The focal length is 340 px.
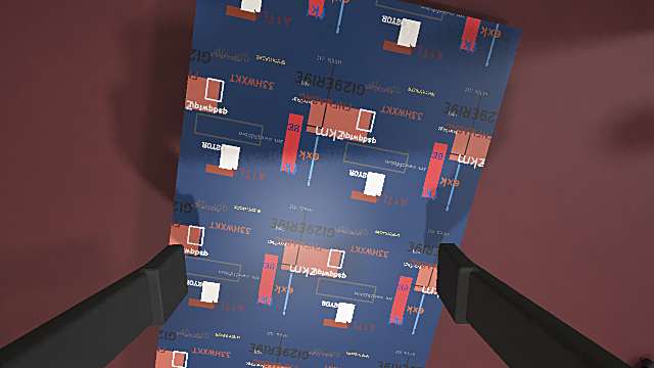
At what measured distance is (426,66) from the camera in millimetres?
158

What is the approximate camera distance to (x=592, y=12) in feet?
0.576

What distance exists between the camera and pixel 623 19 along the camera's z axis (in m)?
0.177

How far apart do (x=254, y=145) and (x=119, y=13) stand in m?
0.092

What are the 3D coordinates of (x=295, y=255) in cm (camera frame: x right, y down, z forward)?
(-1.6, 3.6, 17.3)

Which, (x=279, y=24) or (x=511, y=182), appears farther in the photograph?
(x=511, y=182)

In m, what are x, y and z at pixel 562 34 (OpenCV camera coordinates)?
(0.121, -0.077, 0.177)

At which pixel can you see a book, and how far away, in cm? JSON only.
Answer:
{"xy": [326, 178], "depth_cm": 16.6}

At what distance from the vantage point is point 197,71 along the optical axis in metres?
0.153

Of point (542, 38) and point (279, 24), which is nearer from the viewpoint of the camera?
point (279, 24)

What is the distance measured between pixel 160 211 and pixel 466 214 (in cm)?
16.1

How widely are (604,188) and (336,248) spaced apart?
0.516 feet

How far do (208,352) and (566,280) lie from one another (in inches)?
8.27

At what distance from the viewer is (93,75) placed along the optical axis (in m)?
0.171

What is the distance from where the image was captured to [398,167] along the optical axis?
167 millimetres

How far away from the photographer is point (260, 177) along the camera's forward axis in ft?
0.540

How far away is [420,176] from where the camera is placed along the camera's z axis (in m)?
0.168
